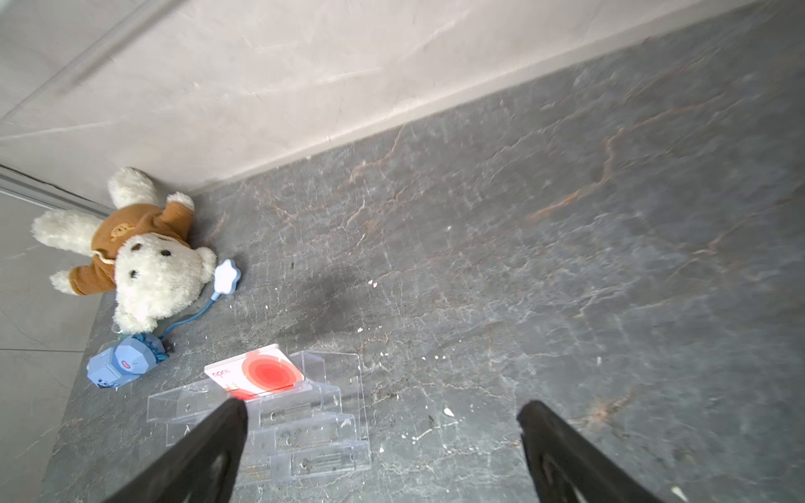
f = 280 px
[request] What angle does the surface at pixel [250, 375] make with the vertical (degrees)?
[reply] 40
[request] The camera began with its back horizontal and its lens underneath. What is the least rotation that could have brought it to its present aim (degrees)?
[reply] 28
